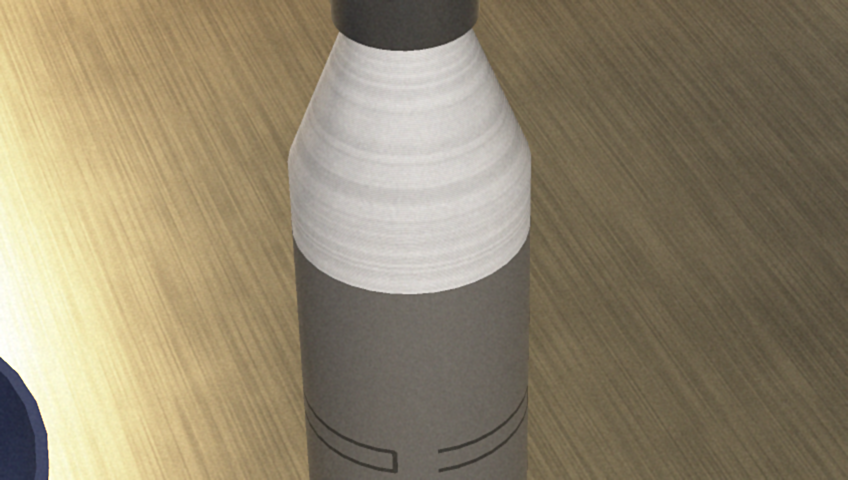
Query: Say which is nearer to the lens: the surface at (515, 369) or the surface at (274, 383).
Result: the surface at (515, 369)
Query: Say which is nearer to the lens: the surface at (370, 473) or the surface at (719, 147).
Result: the surface at (370, 473)
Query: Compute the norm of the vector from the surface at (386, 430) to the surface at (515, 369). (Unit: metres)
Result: 0.032 m
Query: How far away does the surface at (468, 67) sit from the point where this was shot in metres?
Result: 0.442 m
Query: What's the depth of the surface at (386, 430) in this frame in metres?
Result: 0.479 m
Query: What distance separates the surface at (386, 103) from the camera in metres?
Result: 0.438 m
